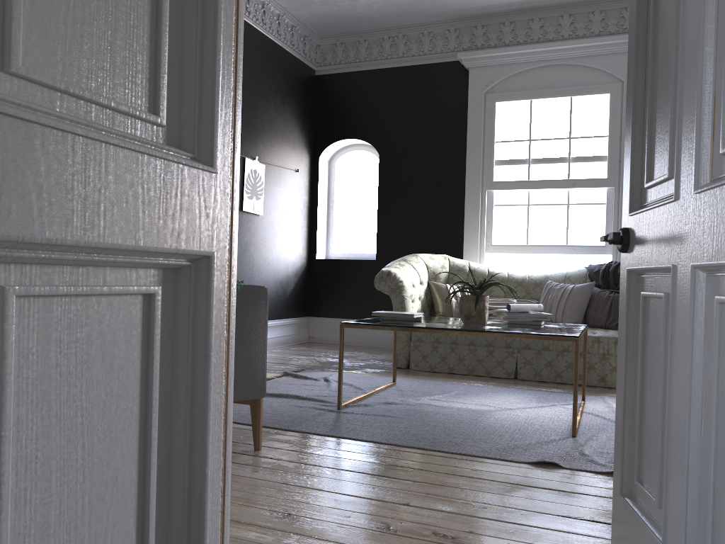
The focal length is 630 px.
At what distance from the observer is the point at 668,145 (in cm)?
162

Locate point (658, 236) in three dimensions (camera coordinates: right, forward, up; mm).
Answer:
(777, 1646, 125)

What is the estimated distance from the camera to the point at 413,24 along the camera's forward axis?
752cm

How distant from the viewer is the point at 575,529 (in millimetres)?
2177

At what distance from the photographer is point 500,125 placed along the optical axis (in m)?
7.17

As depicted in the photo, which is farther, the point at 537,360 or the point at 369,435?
the point at 537,360

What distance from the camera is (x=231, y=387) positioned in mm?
1322

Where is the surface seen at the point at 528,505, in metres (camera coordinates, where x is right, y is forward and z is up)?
(0.63, 2.40, -0.84)

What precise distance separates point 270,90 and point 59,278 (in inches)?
259

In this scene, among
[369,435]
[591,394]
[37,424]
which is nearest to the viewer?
[37,424]

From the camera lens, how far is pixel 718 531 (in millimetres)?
1297

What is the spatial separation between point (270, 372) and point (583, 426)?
273 cm

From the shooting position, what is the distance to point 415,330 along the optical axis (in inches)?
150

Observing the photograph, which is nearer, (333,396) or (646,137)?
(646,137)

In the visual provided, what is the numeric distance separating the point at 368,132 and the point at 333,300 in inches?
85.5

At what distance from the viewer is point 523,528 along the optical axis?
2172 mm

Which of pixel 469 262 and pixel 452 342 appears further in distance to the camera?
pixel 469 262

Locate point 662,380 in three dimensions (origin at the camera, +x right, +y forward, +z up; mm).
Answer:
(775, 1622, -246)

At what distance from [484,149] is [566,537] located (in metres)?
5.69

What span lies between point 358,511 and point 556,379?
3520 millimetres

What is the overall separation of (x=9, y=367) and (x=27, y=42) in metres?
0.46

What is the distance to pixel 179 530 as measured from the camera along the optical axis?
1.21 metres

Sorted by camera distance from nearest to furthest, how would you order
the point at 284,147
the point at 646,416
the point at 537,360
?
the point at 646,416 < the point at 537,360 < the point at 284,147
